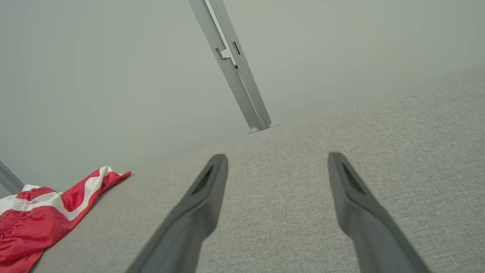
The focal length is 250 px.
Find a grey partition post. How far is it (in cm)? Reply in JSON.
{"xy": [249, 106], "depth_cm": 78.5}
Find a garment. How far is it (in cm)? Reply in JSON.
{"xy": [34, 216], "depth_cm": 40.5}
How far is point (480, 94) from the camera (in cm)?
33.6
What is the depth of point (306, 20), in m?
0.648
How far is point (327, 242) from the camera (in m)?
0.228
